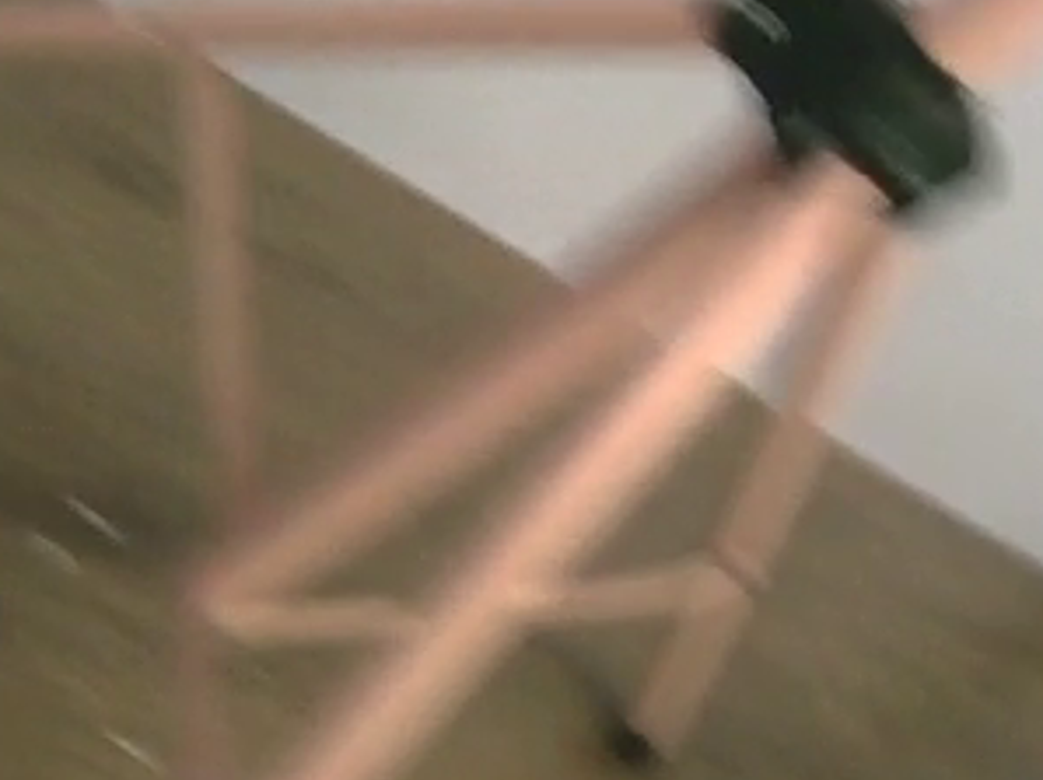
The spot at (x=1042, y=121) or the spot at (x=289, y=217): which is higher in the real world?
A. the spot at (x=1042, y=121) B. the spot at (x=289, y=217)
A.

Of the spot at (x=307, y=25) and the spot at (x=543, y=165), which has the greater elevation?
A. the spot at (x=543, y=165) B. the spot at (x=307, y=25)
B.

